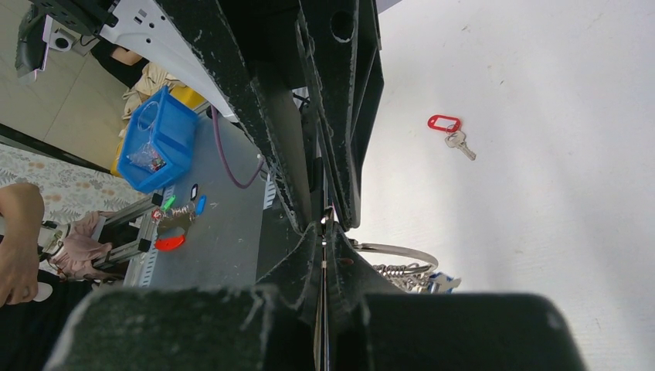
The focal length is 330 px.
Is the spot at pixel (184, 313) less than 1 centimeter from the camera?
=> No
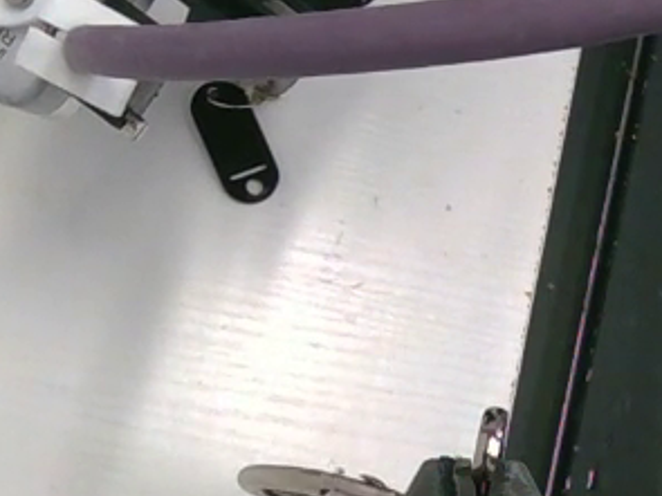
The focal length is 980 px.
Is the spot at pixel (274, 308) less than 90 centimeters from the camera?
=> Yes
